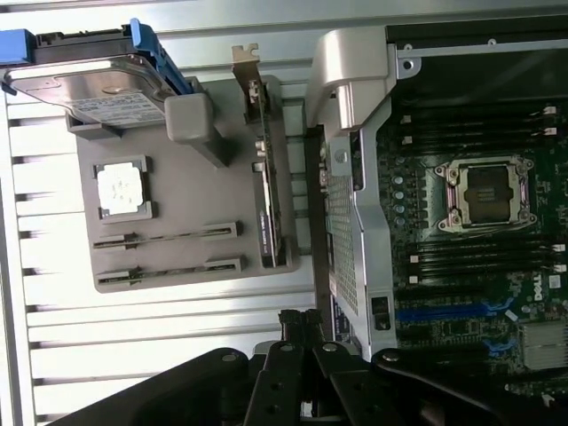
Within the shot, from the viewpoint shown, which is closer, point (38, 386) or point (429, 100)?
point (429, 100)

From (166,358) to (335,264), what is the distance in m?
0.213

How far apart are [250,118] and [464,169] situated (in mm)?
220

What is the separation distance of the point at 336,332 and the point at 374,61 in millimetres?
259

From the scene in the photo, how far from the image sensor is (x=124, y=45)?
0.702 feet

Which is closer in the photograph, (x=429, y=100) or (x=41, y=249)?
(x=429, y=100)

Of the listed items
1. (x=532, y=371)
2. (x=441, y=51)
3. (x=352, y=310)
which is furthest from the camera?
(x=532, y=371)

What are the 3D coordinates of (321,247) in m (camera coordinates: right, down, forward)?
(0.040, 0.030, 0.358)

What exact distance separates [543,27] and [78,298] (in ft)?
1.494

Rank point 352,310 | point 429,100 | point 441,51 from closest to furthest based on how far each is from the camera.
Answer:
point 441,51, point 352,310, point 429,100

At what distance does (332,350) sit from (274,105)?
0.299 meters

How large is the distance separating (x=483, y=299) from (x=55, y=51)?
1.378 feet

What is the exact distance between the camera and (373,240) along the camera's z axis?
204mm

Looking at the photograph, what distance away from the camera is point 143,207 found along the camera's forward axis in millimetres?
351

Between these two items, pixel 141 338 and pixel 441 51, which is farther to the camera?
pixel 141 338

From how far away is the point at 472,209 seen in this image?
353mm

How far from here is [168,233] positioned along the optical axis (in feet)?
1.186

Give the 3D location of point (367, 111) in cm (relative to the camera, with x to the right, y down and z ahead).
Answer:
(5.0, -6.3, 20.6)

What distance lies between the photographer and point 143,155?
35.0 centimetres

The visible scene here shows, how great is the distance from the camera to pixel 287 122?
0.372m

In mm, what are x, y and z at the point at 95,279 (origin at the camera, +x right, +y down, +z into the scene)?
(-187, 62, 347)

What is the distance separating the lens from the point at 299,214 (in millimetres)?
373

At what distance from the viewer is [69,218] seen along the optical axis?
37.1 cm
